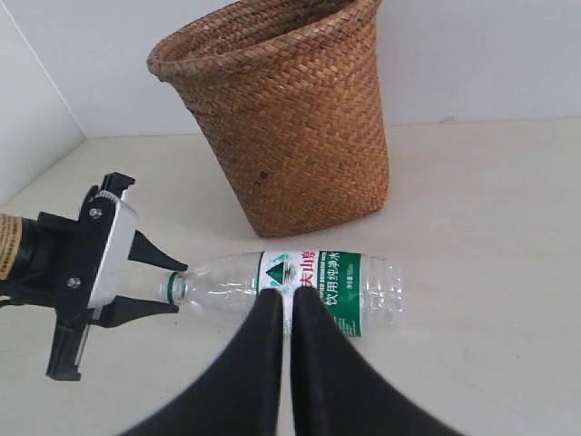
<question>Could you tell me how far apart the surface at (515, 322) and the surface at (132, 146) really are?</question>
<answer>approximately 813 mm</answer>
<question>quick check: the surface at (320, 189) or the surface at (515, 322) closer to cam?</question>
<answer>the surface at (515, 322)</answer>
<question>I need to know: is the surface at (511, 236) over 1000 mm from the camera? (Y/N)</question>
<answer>N</answer>
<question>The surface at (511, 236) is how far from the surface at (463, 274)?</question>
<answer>approximately 71 mm</answer>
